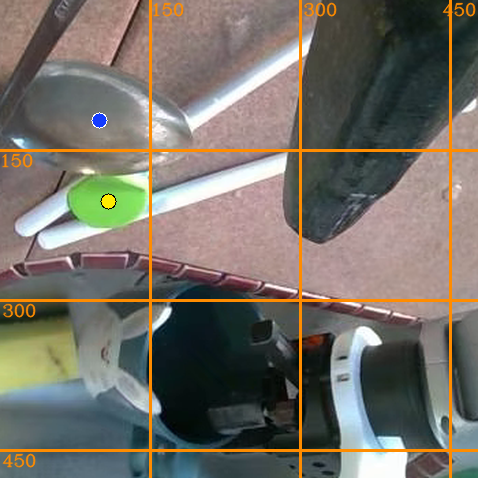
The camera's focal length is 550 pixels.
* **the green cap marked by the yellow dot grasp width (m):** 0.026
